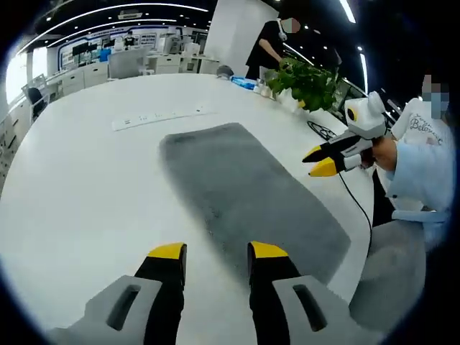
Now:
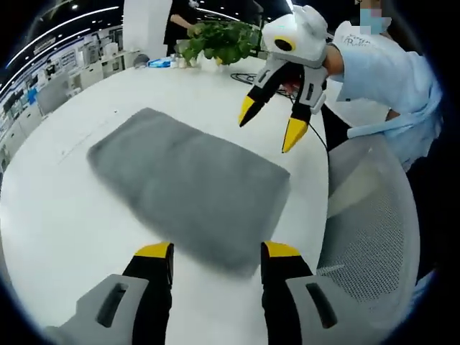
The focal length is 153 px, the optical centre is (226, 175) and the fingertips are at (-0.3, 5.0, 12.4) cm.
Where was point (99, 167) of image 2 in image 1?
[173, 162]
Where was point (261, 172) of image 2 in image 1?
[329, 230]
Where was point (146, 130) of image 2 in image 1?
[236, 146]
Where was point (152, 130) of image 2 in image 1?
[242, 149]
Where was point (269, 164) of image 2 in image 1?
[337, 225]
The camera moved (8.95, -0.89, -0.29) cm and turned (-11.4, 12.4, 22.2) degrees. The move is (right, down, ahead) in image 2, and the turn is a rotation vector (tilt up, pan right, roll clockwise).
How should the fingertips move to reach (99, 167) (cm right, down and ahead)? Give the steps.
In image 1: (173, 162)
Lens distortion: too large to triangulate
Depth ~ 21.1 cm
Right of the camera ~ -23.5 cm
Down from the camera ~ -1.4 cm
From the fingertips = (right, down, depth) - fingertips = (-23.5, -1.4, 21.1) - (-0.3, 5.0, 12.4) = (-23.2, -6.4, 8.7) cm
Between the fingers? no
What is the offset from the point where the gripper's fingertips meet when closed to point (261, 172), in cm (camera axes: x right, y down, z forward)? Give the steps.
In image 1: (329, 230)
Lens distortion: too large to triangulate
Depth ~ 25.9 cm
Right of the camera ~ 6.2 cm
Down from the camera ~ -0.5 cm
From the fingertips = (right, down, depth) - fingertips = (6.2, -0.5, 25.9) - (-0.3, 5.0, 12.4) = (6.5, -5.5, 13.5) cm
Between the fingers? no
